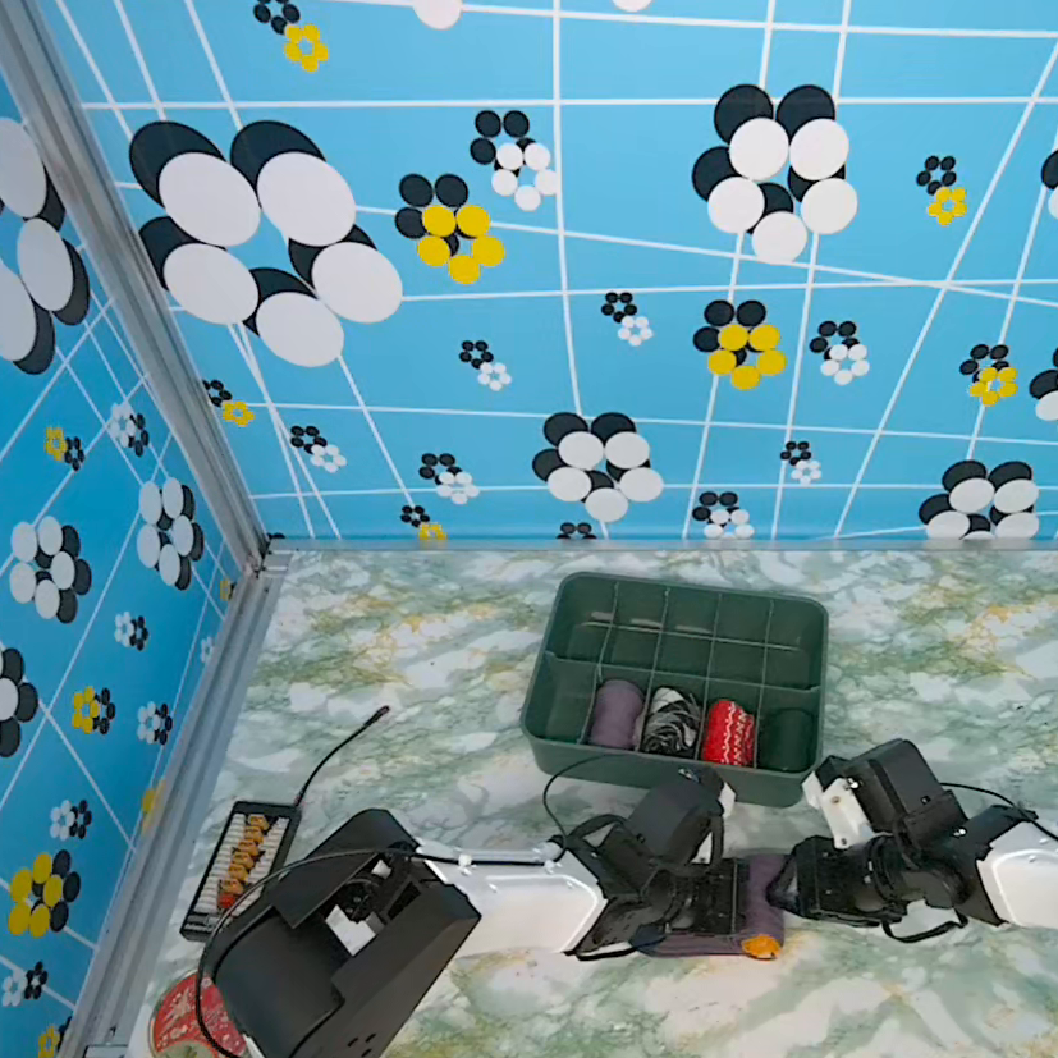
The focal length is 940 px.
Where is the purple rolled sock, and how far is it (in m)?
(618, 701), 0.998 m
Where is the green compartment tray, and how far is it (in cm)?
(722, 681), 100.8 cm
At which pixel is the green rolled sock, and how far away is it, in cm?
(784, 726), 98.7 cm
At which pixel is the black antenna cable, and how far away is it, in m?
(380, 713), 1.062 m
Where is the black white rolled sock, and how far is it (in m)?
(672, 719), 0.978 m
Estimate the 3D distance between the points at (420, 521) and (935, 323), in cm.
67.8
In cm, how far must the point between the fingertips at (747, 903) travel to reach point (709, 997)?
9.4
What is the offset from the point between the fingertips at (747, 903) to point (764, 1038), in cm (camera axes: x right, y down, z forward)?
0.8, 10.2, -6.5
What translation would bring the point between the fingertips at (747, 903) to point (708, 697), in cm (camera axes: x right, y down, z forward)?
-3.2, -19.2, 8.9
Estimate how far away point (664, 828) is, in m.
0.730
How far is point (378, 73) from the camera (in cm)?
83.1
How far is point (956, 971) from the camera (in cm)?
88.1
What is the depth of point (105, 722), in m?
0.954
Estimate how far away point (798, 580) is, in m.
1.191
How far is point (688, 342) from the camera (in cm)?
104.8
